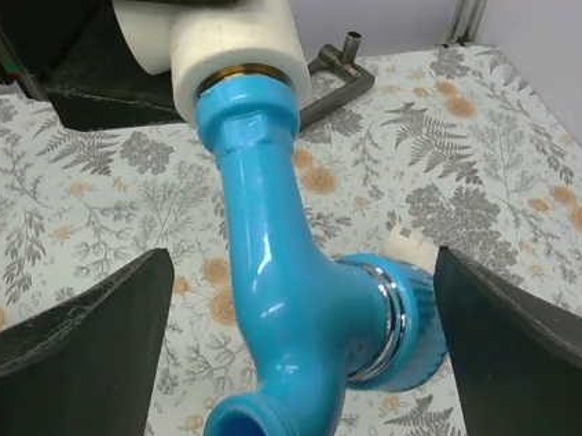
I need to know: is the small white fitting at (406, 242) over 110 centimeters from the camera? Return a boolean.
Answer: false
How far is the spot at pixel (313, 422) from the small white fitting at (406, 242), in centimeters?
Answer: Roughly 42.1 centimeters.
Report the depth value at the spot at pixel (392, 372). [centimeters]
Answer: Its depth is about 13.9 centimeters.
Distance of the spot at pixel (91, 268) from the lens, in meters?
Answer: 0.516 meters or so.
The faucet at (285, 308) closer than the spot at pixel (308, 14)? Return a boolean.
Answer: true
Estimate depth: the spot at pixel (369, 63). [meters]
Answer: It's 0.746 meters away.
